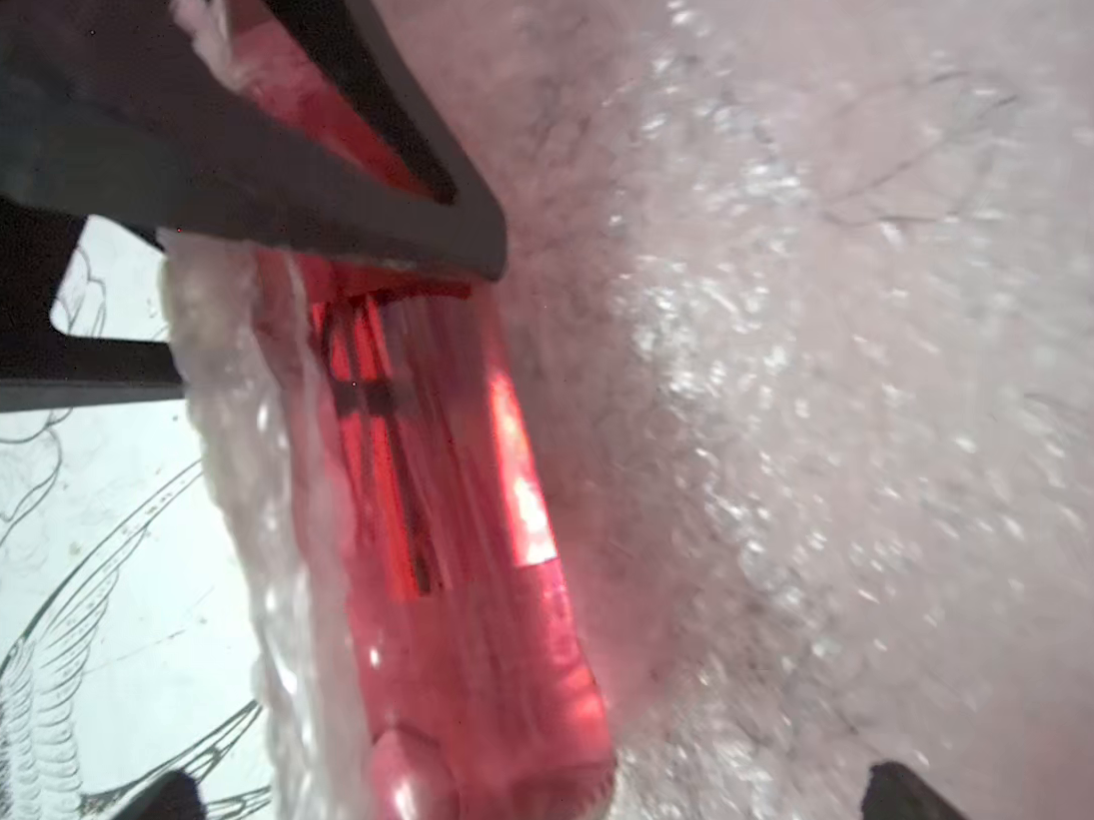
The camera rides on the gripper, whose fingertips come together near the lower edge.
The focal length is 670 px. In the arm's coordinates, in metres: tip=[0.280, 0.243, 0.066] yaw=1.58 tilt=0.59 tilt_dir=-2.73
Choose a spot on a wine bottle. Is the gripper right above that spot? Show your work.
Wine bottle: pixel (467, 564)
Going straight down, the gripper lands at: (601, 687)
Gap right in the image ≈ -0.016 m
Gap up in the image ≈ 0.030 m
Image right, in the arm's axes = (cos(yaw), sin(yaw)) = (cos(1.58), sin(1.58)) = (-0.009, 1.000)
Image up, in the arm's axes = (-sin(yaw), cos(yaw)) = (-1.000, -0.009)
Move = gap right * image right + gap up * image up = -0.016 * (-0.009, 1.000) + 0.030 * (-1.000, -0.009) = (-0.030, -0.016) m
Goal = tip + move = (0.280, 0.243) + (-0.030, -0.016) = (0.250, 0.227) m
Length of the move = sqrt((-0.030)^2 + (-0.016)^2) = 0.034 m
Lined up (within 0.02 m)? 0.034 >= 0.02, so no
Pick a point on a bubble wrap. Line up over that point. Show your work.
Bubble wrap: pixel (936, 360)
Going straight down, the gripper lands at: (601, 687)
Gap right in the image ≈ 0.069 m
Gap up in the image ≈ 0.066 m
Image right, in the arm's axes = (cos(yaw), sin(yaw)) = (cos(1.58), sin(1.58)) = (-0.009, 1.000)
Image up, in the arm's axes = (-sin(yaw), cos(yaw)) = (-1.000, -0.009)
Move = gap right * image right + gap up * image up = 0.069 * (-0.009, 1.000) + 0.066 * (-1.000, -0.009) = (-0.067, 0.068) m
Goal = tip + move = (0.280, 0.243) + (-0.067, 0.068) = (0.213, 0.311) m
Length of the move = sqrt((-0.067)^2 + 0.068^2) = 0.095 m
Lined up to begin with (within 0.02 m)? 0.095 >= 0.02, so no
